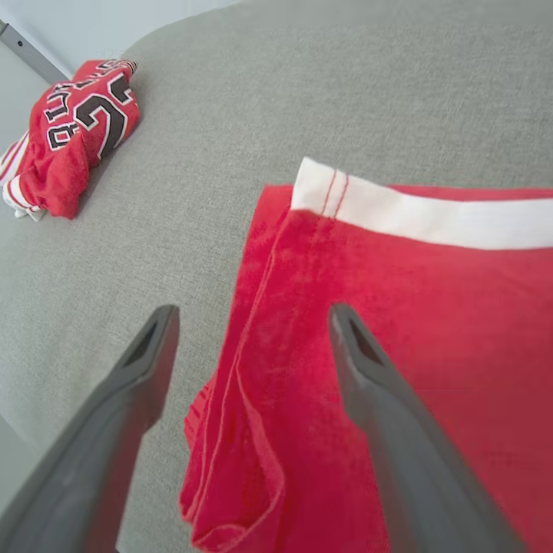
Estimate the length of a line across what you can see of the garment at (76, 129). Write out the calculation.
Physical size ≈ 18.2 cm
Endpoints: (15, 212), (129, 61)
Apparent size = √((129 - 15)² + (212 - 61)²) = 189 px
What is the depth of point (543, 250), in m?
0.14
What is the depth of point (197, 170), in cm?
27.0
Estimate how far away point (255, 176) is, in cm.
23.8
